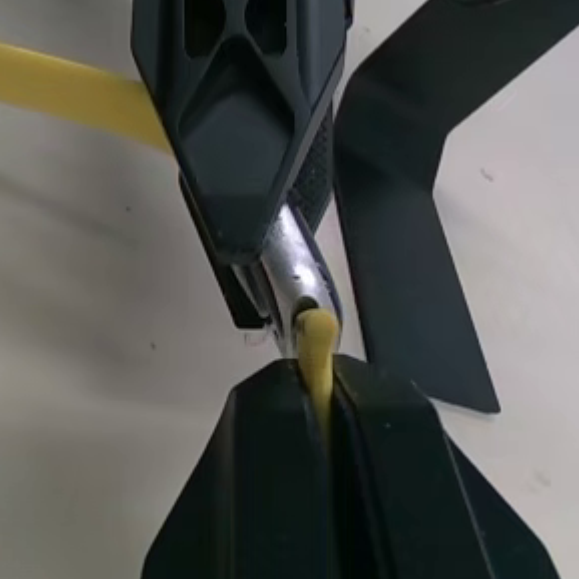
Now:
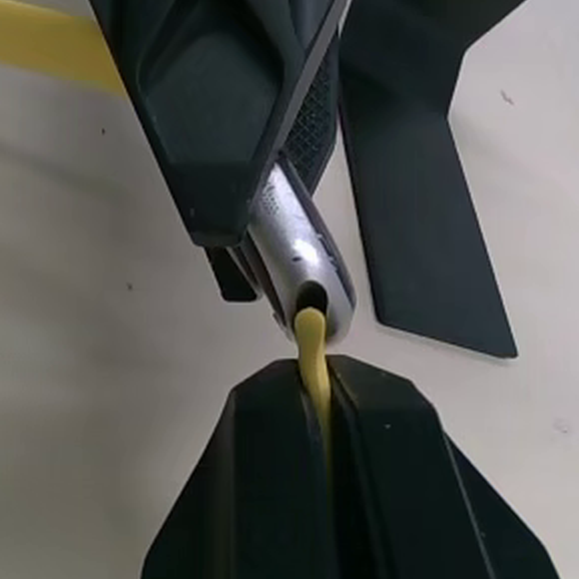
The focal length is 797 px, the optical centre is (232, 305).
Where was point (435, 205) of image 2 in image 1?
[422, 269]
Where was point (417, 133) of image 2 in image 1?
[404, 207]
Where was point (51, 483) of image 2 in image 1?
[82, 509]
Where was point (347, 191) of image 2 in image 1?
[342, 255]
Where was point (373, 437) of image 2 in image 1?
on the gripper
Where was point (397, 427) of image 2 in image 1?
on the gripper
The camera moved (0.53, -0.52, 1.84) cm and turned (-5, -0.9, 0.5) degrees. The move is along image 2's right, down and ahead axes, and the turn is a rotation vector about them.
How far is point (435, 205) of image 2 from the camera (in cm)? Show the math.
Match in image 1: (422, 269)
Lens distortion: small
Without the rotation = (422, 269) rotated by (5, 0.9, -0.5) degrees = (436, 197)
Disparity in y = 197 - 205 = -8 px, too small to triangulate
Depth ~ 25.4 cm
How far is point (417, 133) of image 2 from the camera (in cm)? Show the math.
Match in image 1: (404, 207)
Lens distortion: small
Without the rotation = (404, 207) rotated by (5, 0.9, -0.5) degrees = (419, 133)
Disparity in x = 419 - 417 = 2 px, too small to triangulate
Depth ~ 26.7 cm
